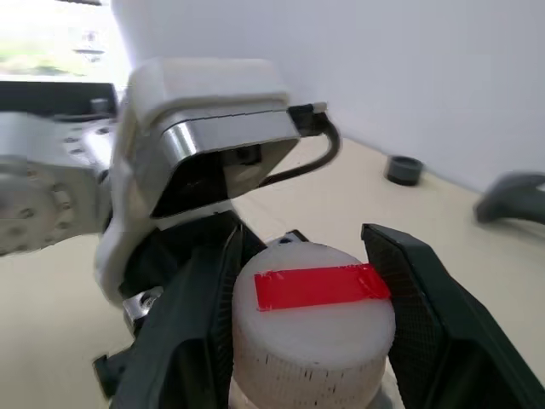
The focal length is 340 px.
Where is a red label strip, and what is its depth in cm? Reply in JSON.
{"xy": [286, 289], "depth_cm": 7.7}
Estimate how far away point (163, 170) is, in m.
0.086
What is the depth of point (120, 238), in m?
0.129
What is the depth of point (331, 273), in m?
0.080
